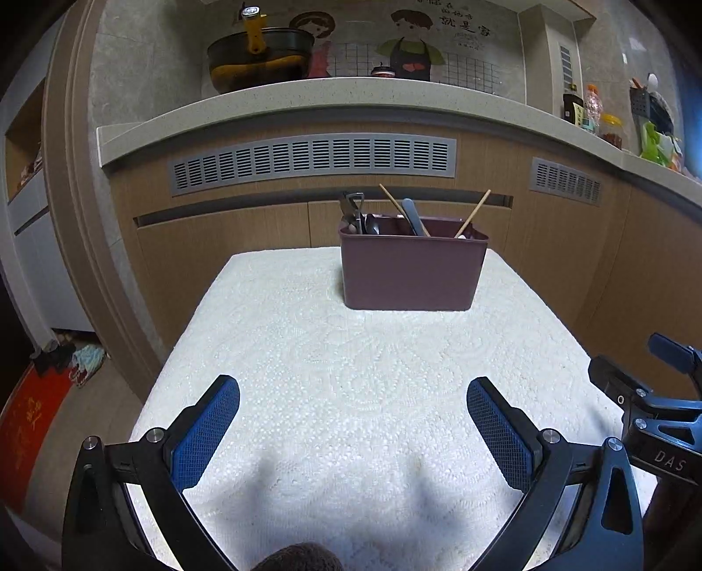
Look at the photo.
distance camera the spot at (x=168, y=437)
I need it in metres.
0.062 metres
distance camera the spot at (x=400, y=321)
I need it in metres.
0.337 metres
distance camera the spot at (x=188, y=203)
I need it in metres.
0.474 metres
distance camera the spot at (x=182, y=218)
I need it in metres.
0.493 metres
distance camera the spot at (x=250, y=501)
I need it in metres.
0.150 metres
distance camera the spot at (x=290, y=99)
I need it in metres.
0.366 metres
